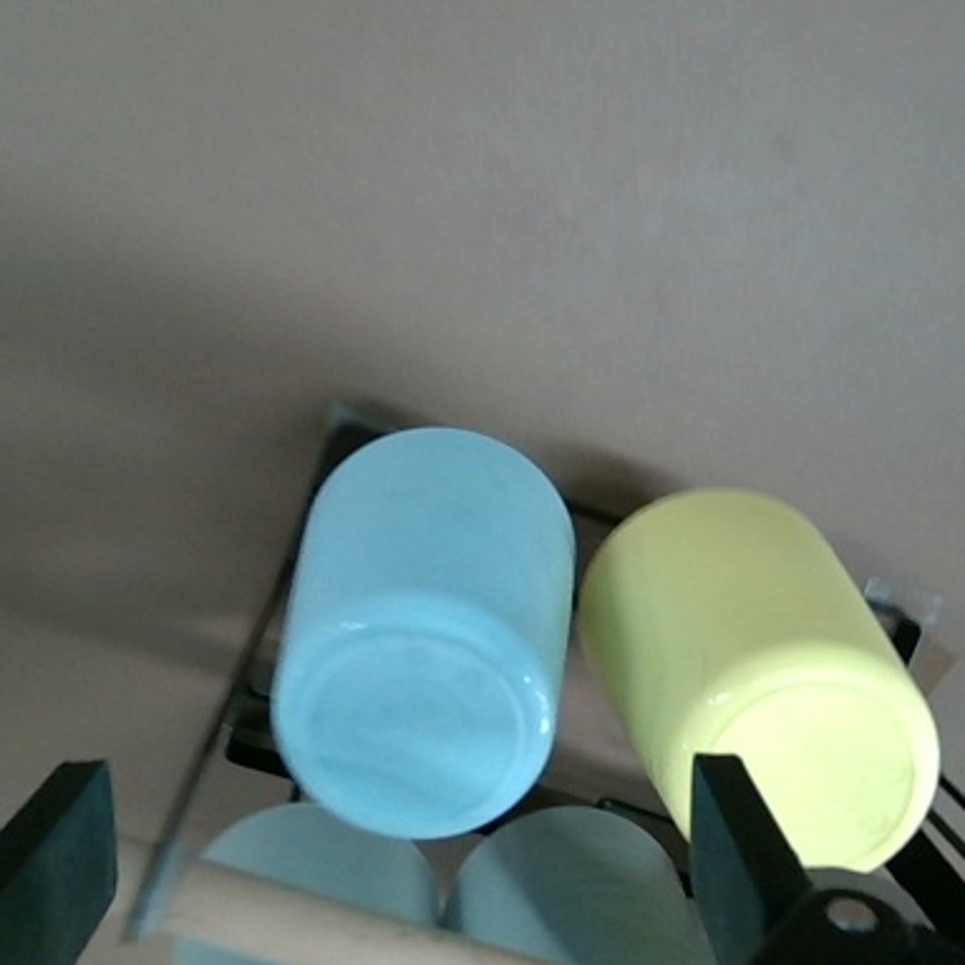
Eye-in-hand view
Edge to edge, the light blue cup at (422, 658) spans 6.1 centimetres.
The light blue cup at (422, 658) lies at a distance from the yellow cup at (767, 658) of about 7.0 centimetres.
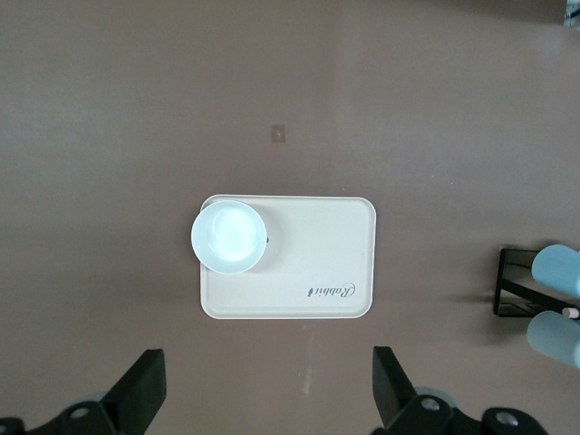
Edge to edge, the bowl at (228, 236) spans 11.9 centimetres.
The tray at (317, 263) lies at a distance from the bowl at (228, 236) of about 16.4 centimetres.
